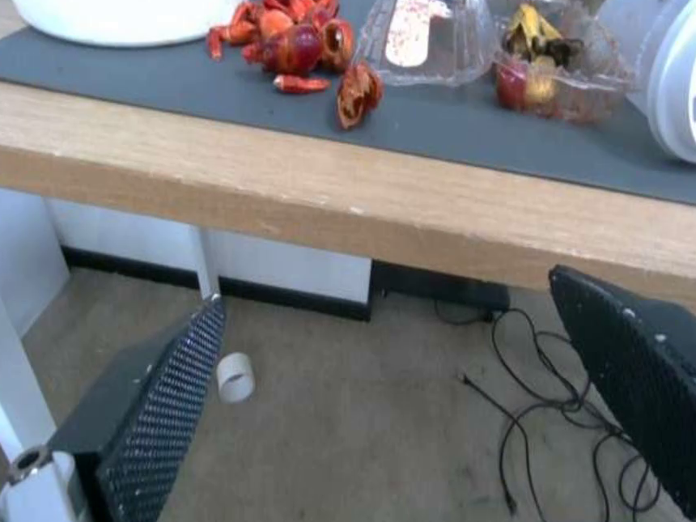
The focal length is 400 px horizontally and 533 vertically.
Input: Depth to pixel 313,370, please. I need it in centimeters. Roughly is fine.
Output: about 100 cm
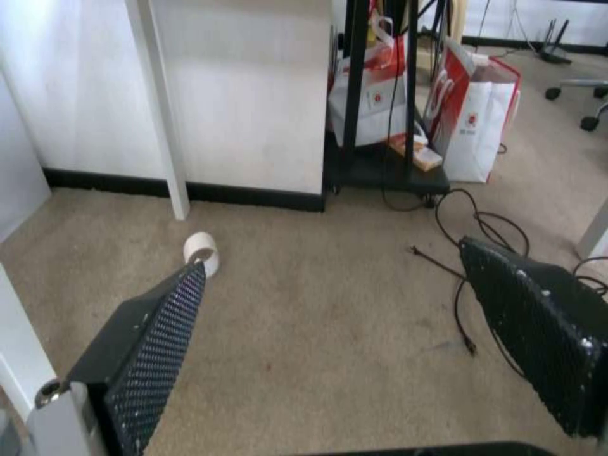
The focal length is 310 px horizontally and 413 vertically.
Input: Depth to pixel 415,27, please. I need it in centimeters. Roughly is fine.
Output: about 83 cm
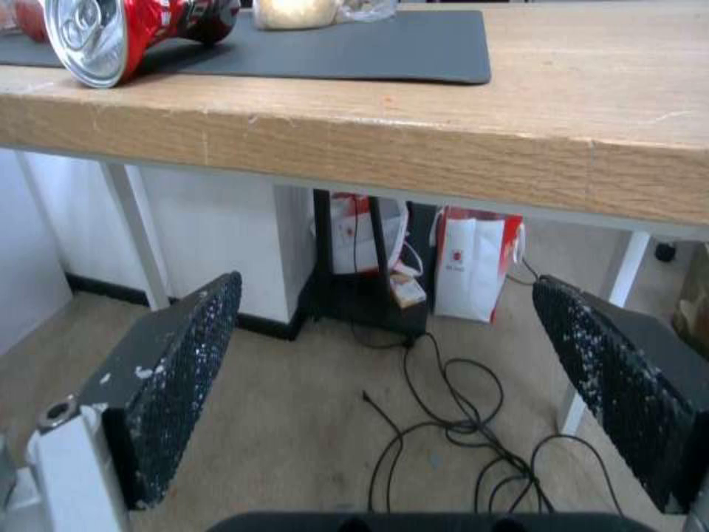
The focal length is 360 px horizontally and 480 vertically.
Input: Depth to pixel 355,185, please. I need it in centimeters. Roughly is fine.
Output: about 15 cm
